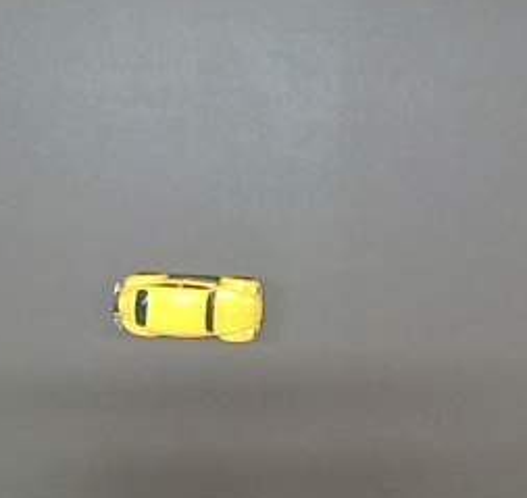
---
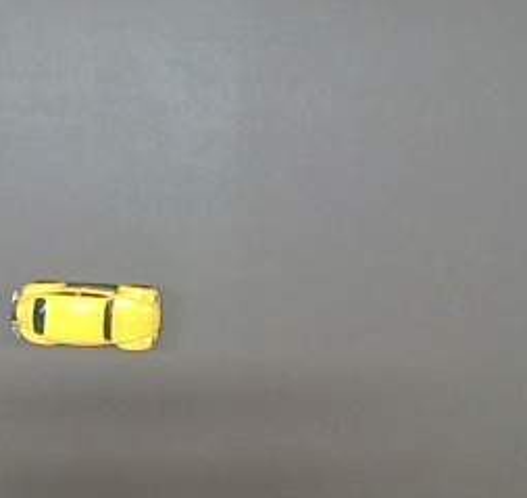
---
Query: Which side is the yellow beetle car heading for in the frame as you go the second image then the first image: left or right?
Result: right
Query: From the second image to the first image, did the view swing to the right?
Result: no
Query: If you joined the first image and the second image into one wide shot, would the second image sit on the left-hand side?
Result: no
